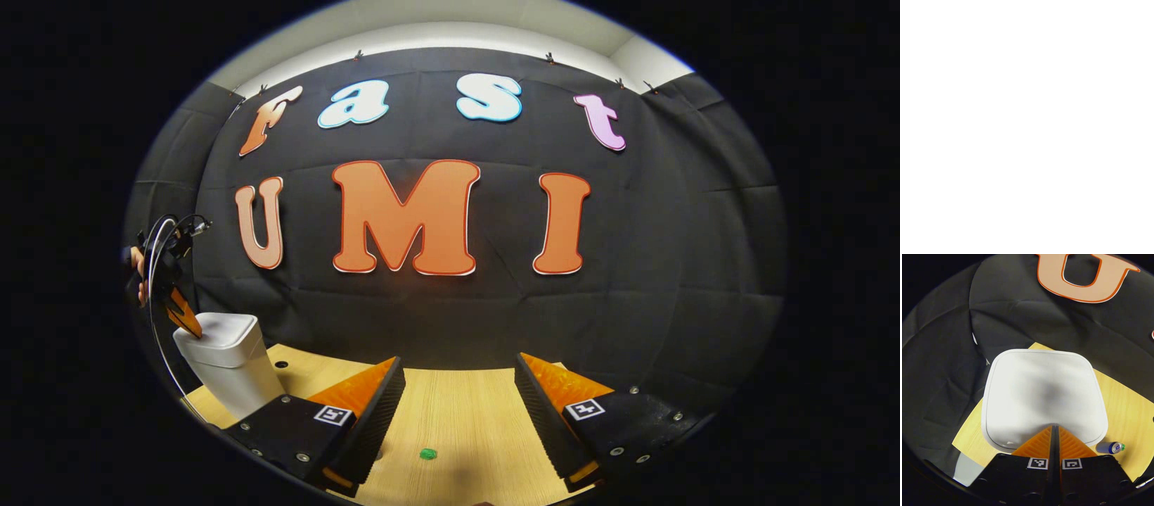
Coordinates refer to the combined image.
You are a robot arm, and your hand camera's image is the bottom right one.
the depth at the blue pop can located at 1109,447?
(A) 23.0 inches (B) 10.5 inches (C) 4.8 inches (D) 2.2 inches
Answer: (B) 10.5 inches
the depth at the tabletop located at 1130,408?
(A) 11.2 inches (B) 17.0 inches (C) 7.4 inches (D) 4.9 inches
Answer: (B) 17.0 inches
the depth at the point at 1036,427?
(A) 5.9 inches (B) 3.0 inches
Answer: (A) 5.9 inches
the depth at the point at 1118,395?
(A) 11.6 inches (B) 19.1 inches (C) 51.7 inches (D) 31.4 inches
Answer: (B) 19.1 inches
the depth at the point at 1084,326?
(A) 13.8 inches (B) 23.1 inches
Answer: (A) 13.8 inches
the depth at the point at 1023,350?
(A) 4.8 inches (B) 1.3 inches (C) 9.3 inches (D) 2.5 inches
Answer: (C) 9.3 inches
